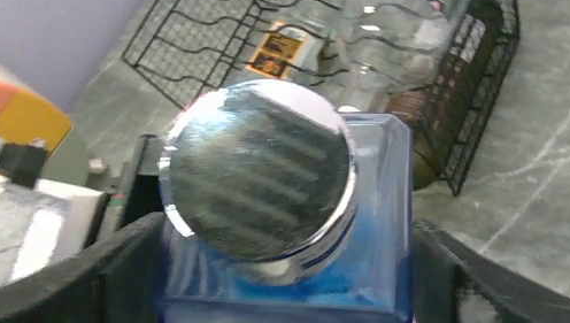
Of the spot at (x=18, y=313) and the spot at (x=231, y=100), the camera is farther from the spot at (x=231, y=100).
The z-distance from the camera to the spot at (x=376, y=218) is 5.2 inches.
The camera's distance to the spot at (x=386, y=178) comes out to 5.4 inches.
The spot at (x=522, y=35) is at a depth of 20.7 inches.
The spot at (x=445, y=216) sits 18.7 inches from the camera.
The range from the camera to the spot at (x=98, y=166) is 28.3 inches.
